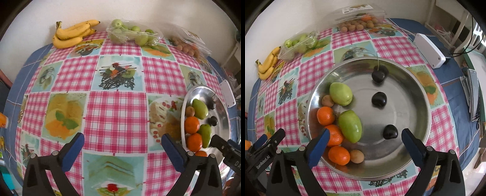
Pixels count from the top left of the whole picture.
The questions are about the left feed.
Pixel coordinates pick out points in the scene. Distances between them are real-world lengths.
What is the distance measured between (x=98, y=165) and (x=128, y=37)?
328 millimetres

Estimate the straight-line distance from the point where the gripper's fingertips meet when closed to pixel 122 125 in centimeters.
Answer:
3.8

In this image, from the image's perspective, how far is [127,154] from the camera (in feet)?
0.486

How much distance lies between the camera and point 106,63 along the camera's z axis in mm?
222

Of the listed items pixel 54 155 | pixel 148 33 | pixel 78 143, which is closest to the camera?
pixel 54 155

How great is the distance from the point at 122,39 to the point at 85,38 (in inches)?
7.42

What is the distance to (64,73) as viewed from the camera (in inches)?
8.44

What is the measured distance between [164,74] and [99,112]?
18.2 cm

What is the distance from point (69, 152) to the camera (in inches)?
2.65

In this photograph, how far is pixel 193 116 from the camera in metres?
0.146

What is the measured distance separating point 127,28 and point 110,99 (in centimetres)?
29.3

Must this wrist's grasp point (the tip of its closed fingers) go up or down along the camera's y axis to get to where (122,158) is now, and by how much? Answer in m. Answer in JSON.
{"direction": "down", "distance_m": 0.056}

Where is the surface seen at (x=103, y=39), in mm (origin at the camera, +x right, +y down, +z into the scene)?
(-67, -245, 276)

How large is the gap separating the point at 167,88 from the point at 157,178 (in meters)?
0.199

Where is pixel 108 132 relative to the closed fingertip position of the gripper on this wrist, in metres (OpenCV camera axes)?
(-0.023, 0.013, 0.032)

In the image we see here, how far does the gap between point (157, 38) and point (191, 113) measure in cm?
23.3

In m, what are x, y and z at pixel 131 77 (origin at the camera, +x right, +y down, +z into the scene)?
(0.020, -0.066, 0.207)

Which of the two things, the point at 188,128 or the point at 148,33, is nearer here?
the point at 188,128

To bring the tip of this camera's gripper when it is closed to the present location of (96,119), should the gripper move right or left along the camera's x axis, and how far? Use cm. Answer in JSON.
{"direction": "left", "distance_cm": 4.9}

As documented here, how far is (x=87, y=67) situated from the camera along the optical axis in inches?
8.59

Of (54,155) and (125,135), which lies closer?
(54,155)

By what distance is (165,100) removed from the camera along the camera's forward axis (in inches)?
7.36

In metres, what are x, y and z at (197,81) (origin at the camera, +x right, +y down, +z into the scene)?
(0.238, -0.079, 0.213)

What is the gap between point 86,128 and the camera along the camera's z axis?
0.164 m

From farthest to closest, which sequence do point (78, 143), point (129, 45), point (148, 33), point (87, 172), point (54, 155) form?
point (129, 45), point (148, 33), point (87, 172), point (78, 143), point (54, 155)

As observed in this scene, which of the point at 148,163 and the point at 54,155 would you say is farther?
the point at 148,163

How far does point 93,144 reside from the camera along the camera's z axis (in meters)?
0.153
